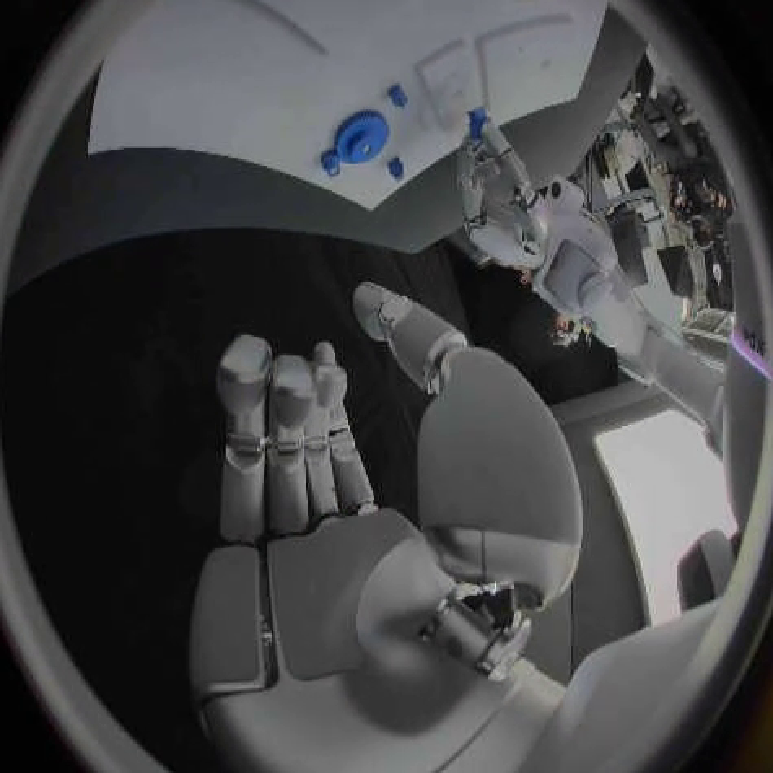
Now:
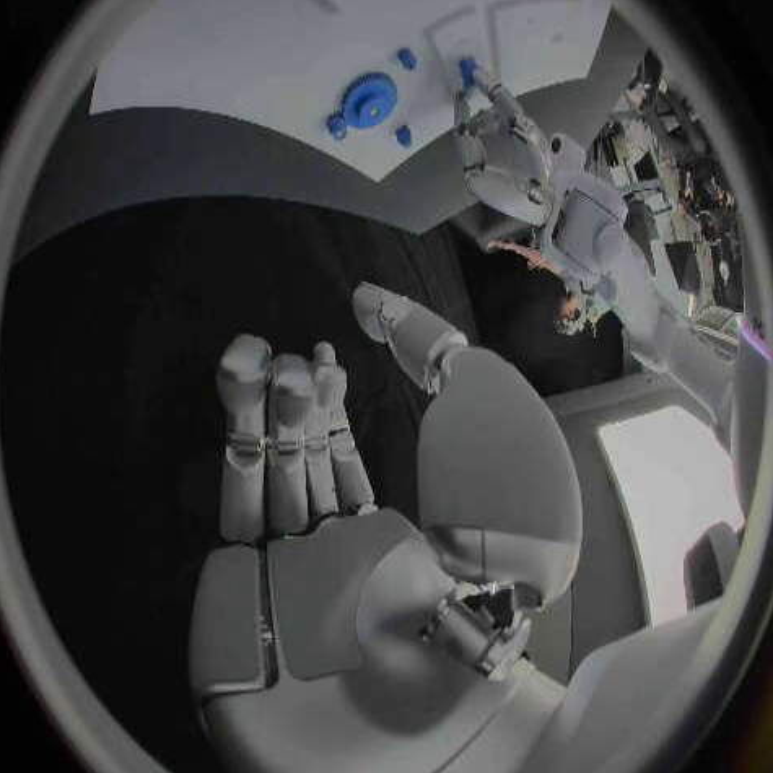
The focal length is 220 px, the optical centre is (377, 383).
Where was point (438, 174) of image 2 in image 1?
[431, 200]
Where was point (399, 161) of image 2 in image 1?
[392, 191]
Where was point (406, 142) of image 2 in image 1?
[398, 173]
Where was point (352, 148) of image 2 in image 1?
[346, 182]
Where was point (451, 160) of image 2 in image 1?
[445, 186]
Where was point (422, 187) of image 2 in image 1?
[415, 212]
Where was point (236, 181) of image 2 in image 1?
[236, 215]
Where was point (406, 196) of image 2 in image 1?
[399, 221]
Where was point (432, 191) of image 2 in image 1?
[425, 215]
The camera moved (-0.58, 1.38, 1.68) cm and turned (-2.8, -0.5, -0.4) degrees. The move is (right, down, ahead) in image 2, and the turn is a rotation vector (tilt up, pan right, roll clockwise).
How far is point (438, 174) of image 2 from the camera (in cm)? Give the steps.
In image 1: (431, 200)
Lens distortion: too large to triangulate
Depth by eye: about 37.6 cm
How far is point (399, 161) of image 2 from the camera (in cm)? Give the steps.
In image 1: (392, 191)
Lens distortion: too large to triangulate
Depth by eye: about 29.5 cm
